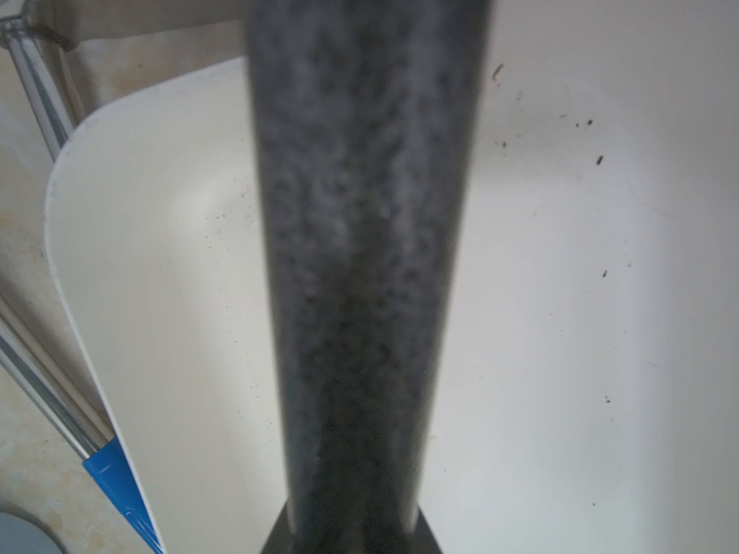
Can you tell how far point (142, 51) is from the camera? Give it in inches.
7.2 inches.

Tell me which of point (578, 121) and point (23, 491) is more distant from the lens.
Point (23, 491).

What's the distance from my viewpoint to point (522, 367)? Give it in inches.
7.8 inches.

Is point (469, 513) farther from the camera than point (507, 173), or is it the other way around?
Point (469, 513).

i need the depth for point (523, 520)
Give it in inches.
8.8 inches.

